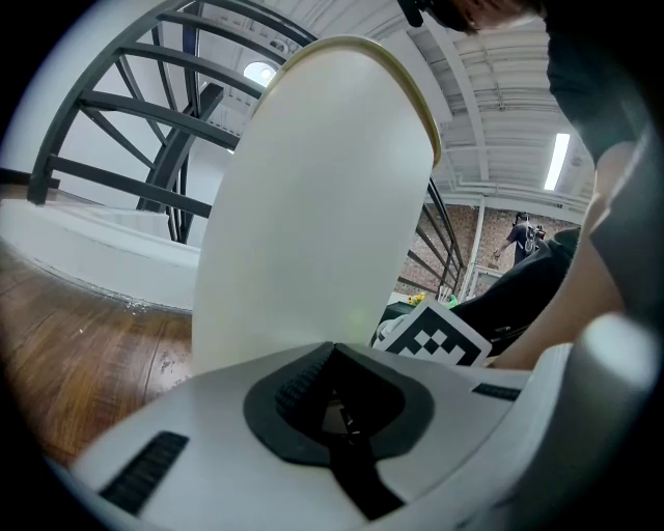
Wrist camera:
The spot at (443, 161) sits 300.3 cm from the camera.
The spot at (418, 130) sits 12.6 cm from the camera.
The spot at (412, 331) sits 10.8 cm from the camera.
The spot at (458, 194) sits 357.0 cm from the camera.
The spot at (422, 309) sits 11.3 cm from the camera.
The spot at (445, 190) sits 384.9 cm from the camera.
